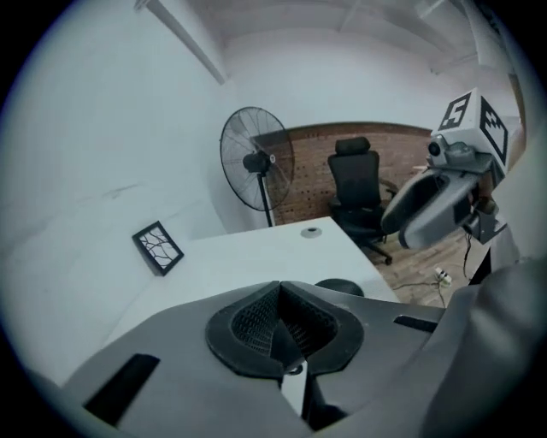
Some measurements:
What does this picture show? It shows a fisheye view from a gripper facing a white table, with a fan, an office chair and a brick wall in the background.
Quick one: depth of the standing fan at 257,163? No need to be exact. 35 inches.
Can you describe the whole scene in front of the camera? A wide-angle view shows a gripper over a white table in a room with pale walls and a section of brick. A dark framed item with a cracked-looking pattern sits on the left, while a black fan and a black office chair stand beyond the table. On the right is another gripper-like device carrying a cube with black-and-white markers.
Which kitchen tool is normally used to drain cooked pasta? A colander
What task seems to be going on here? It isn't clear, but a gripper is being held over a white table without anything obvious in its grasp.
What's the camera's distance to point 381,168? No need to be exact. 62 inches.
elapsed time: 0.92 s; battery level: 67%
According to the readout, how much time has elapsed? The elapsed time is 0.92 s.
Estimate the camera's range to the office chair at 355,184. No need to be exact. 44 inches.
